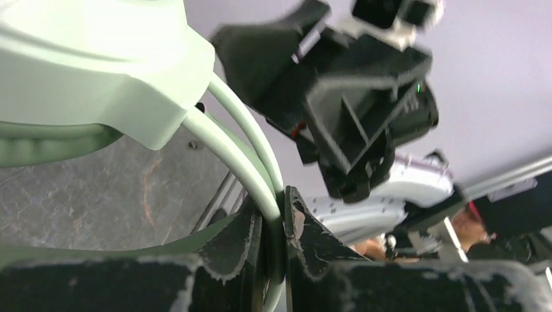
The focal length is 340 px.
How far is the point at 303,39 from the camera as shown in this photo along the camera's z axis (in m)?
0.263

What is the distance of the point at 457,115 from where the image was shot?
707 millimetres

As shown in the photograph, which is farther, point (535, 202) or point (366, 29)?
point (535, 202)

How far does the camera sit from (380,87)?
21.0cm

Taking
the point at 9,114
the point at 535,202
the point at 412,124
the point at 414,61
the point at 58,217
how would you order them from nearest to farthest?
1. the point at 9,114
2. the point at 414,61
3. the point at 412,124
4. the point at 58,217
5. the point at 535,202

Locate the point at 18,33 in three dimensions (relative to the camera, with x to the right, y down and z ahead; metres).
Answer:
(-0.051, -0.024, 0.067)

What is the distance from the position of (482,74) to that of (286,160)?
450 millimetres

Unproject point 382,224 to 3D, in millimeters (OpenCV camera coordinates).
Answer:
(170, 109, 546)

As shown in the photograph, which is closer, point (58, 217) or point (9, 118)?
point (9, 118)

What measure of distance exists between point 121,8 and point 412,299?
0.084 m

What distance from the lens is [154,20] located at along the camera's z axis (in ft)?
0.287

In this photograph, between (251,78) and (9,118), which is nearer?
(9,118)

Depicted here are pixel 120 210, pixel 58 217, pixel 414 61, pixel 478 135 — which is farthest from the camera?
pixel 478 135

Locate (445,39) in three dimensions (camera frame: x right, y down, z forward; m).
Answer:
(0.334, -0.229, 0.662)

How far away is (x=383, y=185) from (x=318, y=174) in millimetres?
388

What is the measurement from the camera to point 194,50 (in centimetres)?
10.4

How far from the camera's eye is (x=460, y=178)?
2.455 feet

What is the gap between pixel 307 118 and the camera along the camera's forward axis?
0.578 feet

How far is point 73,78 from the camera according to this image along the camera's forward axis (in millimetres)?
77

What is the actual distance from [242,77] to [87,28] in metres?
0.156

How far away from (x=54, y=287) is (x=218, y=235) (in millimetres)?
62

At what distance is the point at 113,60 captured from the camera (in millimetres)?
80

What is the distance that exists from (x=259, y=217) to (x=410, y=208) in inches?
19.39
